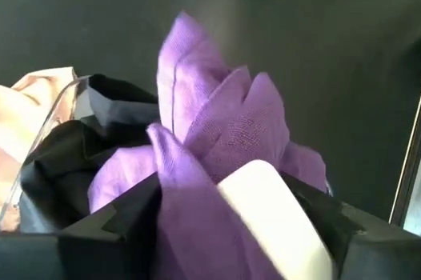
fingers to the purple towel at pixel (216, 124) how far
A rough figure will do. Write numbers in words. One inch.
